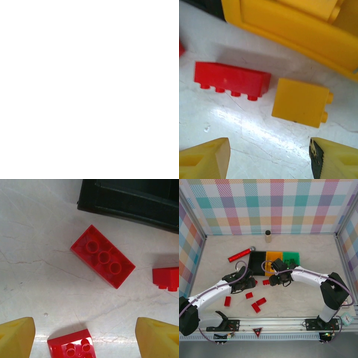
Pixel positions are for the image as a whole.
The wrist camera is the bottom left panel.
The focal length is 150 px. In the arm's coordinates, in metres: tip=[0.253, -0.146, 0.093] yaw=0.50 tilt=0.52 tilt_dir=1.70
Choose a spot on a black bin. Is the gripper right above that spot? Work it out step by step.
Black bin: at (142, 201)
Spot straight below the gripper: (71, 302)
Gap right in the picture: about 0.060 m
Gap up in the picture: about 0.098 m
Picture right, in the arm's axes = (cos(yaw), sin(yaw)) = (cos(0.50), sin(0.50)) = (0.878, 0.479)
Picture up, in the arm's axes = (-sin(yaw), cos(yaw)) = (-0.479, 0.878)
Move = gap right * picture right + gap up * picture up = 0.060 * (0.878, 0.479) + 0.098 * (-0.479, 0.878) = (0.006, 0.115) m
New position = tip + move = (0.253, -0.146) + (0.006, 0.115) = (0.259, -0.031) m
Distance to move = sqrt(0.006^2 + 0.115^2) = 0.115 m
Lined up (within 0.02 m)? 0.115 >= 0.02, so no
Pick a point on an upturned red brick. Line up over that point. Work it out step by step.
Upturned red brick: at (103, 257)
Spot straight below the gripper: (71, 302)
Gap right in the picture: about 0.030 m
Gap up in the picture: about 0.049 m
Picture right, in the arm's axes = (cos(yaw), sin(yaw)) = (cos(0.50), sin(0.50)) = (0.878, 0.479)
Picture up, in the arm's axes = (-sin(yaw), cos(yaw)) = (-0.479, 0.878)
Move = gap right * picture right + gap up * picture up = 0.030 * (0.878, 0.479) + 0.049 * (-0.479, 0.878) = (0.003, 0.057) m
New position = tip + move = (0.253, -0.146) + (0.003, 0.057) = (0.256, -0.089) m
Distance to move = sqrt(0.003^2 + 0.057^2) = 0.057 m
Lined up before moving (within 0.02 m)? 0.057 >= 0.02, so no
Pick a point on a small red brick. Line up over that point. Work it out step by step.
Small red brick: at (72, 346)
Spot straight below the gripper: (71, 302)
Gap right in the picture: about -0.001 m
Gap up in the picture: about -0.041 m
Picture right, in the arm's axes = (cos(yaw), sin(yaw)) = (cos(0.50), sin(0.50)) = (0.878, 0.479)
Picture up, in the arm's axes = (-sin(yaw), cos(yaw)) = (-0.479, 0.878)
Move = gap right * picture right + gap up * picture up = -0.001 * (0.878, 0.479) + (-0.041) * (-0.479, 0.878) = (0.019, -0.036) m
New position = tip + move = (0.253, -0.146) + (0.019, -0.036) = (0.272, -0.182) m
Distance to move = sqrt(0.019^2 + (-0.036)^2) = 0.041 m
Lined up before moving (within 0.02 m)? 0.041 >= 0.02, so no
